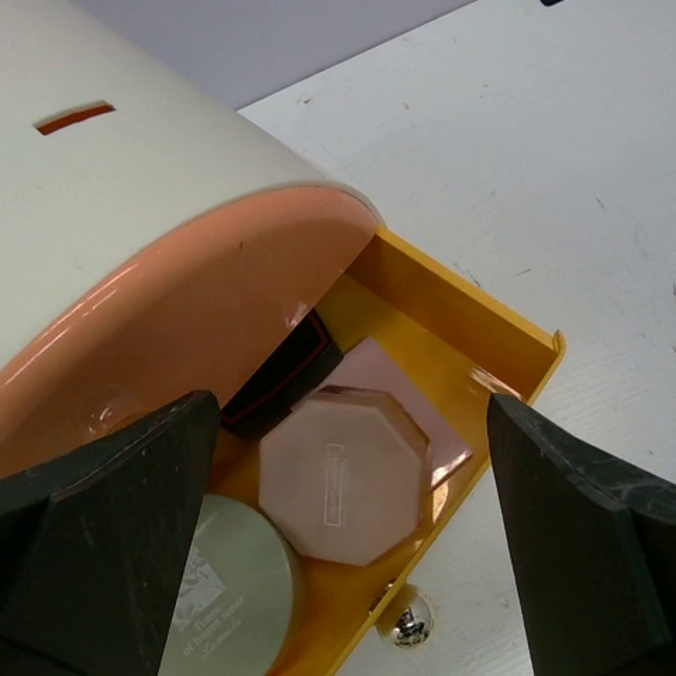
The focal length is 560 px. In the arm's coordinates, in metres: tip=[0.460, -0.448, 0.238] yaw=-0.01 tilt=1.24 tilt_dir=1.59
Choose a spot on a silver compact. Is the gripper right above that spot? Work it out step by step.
Silver compact: at (233, 613)
Spot straight below the gripper: (374, 449)
Offset right in the picture ≈ -0.052 m
Offset up in the picture ≈ -0.059 m
Picture right, in the arm's axes = (cos(yaw), sin(yaw)) = (cos(-0.01), sin(-0.01)) = (1.000, -0.010)
Picture up, in the arm's axes = (-sin(yaw), cos(yaw)) = (0.010, 1.000)
Move = offset right × picture right + offset up × picture up = -0.052 × (1.000, -0.010) + (-0.059) × (0.010, 1.000) = (-0.053, -0.058) m
Goal = tip + move = (0.460, -0.448) + (-0.053, -0.058) = (0.407, -0.506) m
Length of the move = √((-0.053)² + (-0.058)²) = 0.079 m
Lined up (within 0.02 m)? 0.079 ≥ 0.02, so no
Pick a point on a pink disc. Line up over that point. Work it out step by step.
Pink disc: at (345, 472)
Spot straight below the gripper: (374, 449)
Offset right in the picture ≈ -0.011 m
Offset up in the picture ≈ -0.008 m
Picture right, in the arm's axes = (cos(yaw), sin(yaw)) = (cos(-0.01), sin(-0.01)) = (1.000, -0.010)
Picture up, in the arm's axes = (-sin(yaw), cos(yaw)) = (0.010, 1.000)
Move = offset right × picture right + offset up × picture up = -0.011 × (1.000, -0.010) + (-0.008) × (0.010, 1.000) = (-0.011, -0.008) m
Goal = tip + move = (0.460, -0.448) + (-0.011, -0.008) = (0.449, -0.456) m
Length of the move = √((-0.011)² + (-0.008)²) = 0.014 m
Already lined up (within 0.02 m)? 0.014 < 0.02, so yes
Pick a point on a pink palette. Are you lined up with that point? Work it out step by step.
Pink palette: at (378, 372)
Spot straight below the gripper: (374, 449)
Offset right in the picture ≈ -0.001 m
Offset up in the picture ≈ 0.042 m
Picture right, in the arm's axes = (cos(yaw), sin(yaw)) = (cos(-0.01), sin(-0.01)) = (1.000, -0.010)
Picture up, in the arm's axes = (-sin(yaw), cos(yaw)) = (0.010, 1.000)
Move = offset right × picture right + offset up × picture up = -0.001 × (1.000, -0.010) + 0.042 × (0.010, 1.000) = (-0.001, 0.042) m
Goal = tip + move = (0.460, -0.448) + (-0.001, 0.042) = (0.459, -0.406) m
Length of the move = √((-0.001)² + 0.042²) = 0.042 m
Lined up (within 0.02 m)? 0.042 ≥ 0.02, so no
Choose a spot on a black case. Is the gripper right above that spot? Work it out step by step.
Black case: at (282, 386)
Spot straight below the gripper: (374, 449)
Offset right in the picture ≈ -0.042 m
Offset up in the picture ≈ 0.031 m
Picture right, in the arm's axes = (cos(yaw), sin(yaw)) = (cos(-0.01), sin(-0.01)) = (1.000, -0.010)
Picture up, in the arm's axes = (-sin(yaw), cos(yaw)) = (0.010, 1.000)
Move = offset right × picture right + offset up × picture up = -0.042 × (1.000, -0.010) + 0.031 × (0.010, 1.000) = (-0.042, 0.031) m
Goal = tip + move = (0.460, -0.448) + (-0.042, 0.031) = (0.418, -0.417) m
Length of the move = √((-0.042)² + 0.031²) = 0.052 m
Lined up (within 0.02 m)? 0.052 ≥ 0.02, so no
